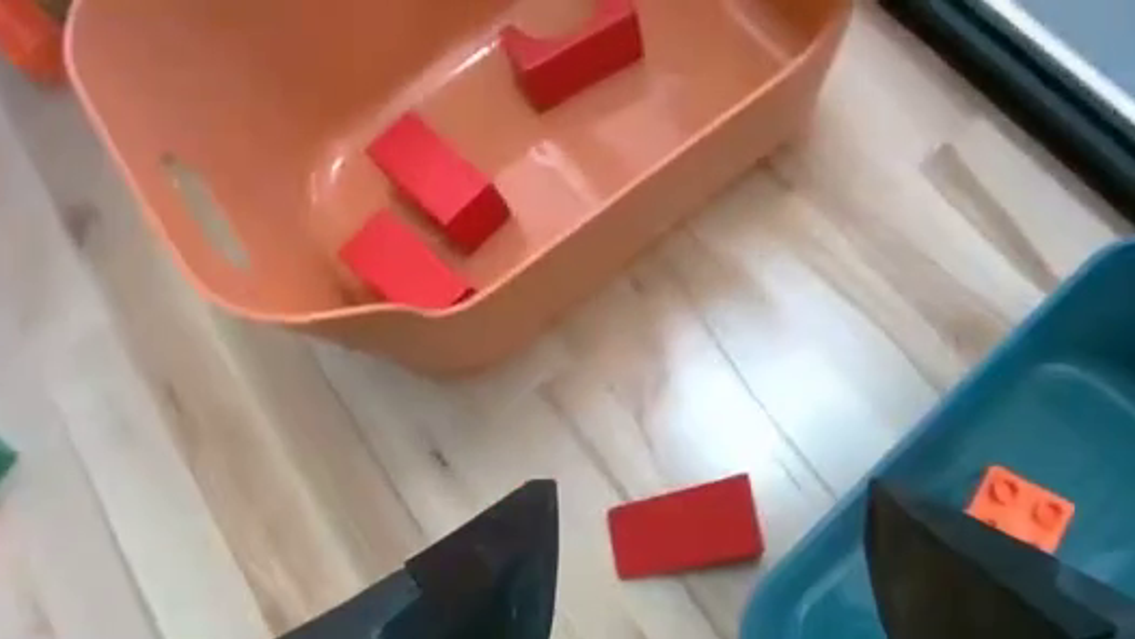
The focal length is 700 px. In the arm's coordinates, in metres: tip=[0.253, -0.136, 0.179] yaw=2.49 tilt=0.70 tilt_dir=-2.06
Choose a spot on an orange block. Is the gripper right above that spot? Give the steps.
Orange block: at (1015, 506)
Spot straight below the gripper: (723, 586)
Offset right in the image ≈ 0.103 m
Offset up in the image ≈ 0.025 m
Image right, in the arm's axes = (cos(yaw), sin(yaw)) = (cos(2.49), sin(2.49)) = (-0.795, 0.606)
Image up, in the arm's axes = (-sin(yaw), cos(yaw)) = (-0.606, -0.795)
Move = offset right * image right + offset up * image up = 0.103 * (-0.795, 0.606) + 0.025 * (-0.606, -0.795) = (-0.097, 0.043) m
Goal = tip + move = (0.253, -0.136) + (-0.097, 0.043) = (0.156, -0.093) m
Distance to move = sqrt((-0.097)^2 + 0.043^2) = 0.106 m
Lined up (within 0.02 m)? 0.106 >= 0.02, so no
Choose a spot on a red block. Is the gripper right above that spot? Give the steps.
Red block: at (689, 529)
Spot straight below the gripper: (723, 586)
Offset right in the image ≈ -0.013 m
Offset up in the image ≈ 0.022 m
Image right, in the arm's axes = (cos(yaw), sin(yaw)) = (cos(2.49), sin(2.49)) = (-0.795, 0.606)
Image up, in the arm's axes = (-sin(yaw), cos(yaw)) = (-0.606, -0.795)
Move = offset right * image right + offset up * image up = -0.013 * (-0.795, 0.606) + 0.022 * (-0.606, -0.795) = (-0.003, -0.025) m
Goal = tip + move = (0.253, -0.136) + (-0.003, -0.025) = (0.250, -0.161) m
Distance to move = sqrt((-0.003)^2 + (-0.025)^2) = 0.025 m
Lined up (within 0.02 m)? 0.025 >= 0.02, so no
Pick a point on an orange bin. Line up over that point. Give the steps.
Orange bin: at (244, 93)
Spot straight below the gripper: (723, 586)
Offset right in the image ≈ -0.210 m
Offset up in the image ≈ 0.214 m
Image right, in the arm's axes = (cos(yaw), sin(yaw)) = (cos(2.49), sin(2.49)) = (-0.795, 0.606)
Image up, in the arm's axes = (-sin(yaw), cos(yaw)) = (-0.606, -0.795)
Move = offset right * image right + offset up * image up = -0.210 * (-0.795, 0.606) + 0.214 * (-0.606, -0.795) = (0.037, -0.297) m
Goal = tip + move = (0.253, -0.136) + (0.037, -0.297) = (0.290, -0.433) m
Distance to move = sqrt(0.037^2 + (-0.297)^2) = 0.299 m
Lined up to begin with (within 0.02 m)? 0.299 >= 0.02, so no
